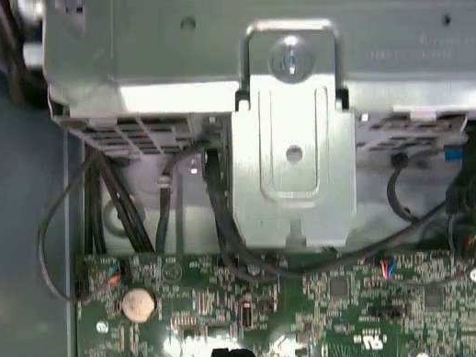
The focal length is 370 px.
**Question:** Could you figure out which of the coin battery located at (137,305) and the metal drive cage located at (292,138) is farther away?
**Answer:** I think the coin battery.

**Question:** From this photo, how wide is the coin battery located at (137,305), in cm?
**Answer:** Best guess: 2.1 centimeters.

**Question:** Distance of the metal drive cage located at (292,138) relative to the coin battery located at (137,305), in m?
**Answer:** Close to 0.135 meters.

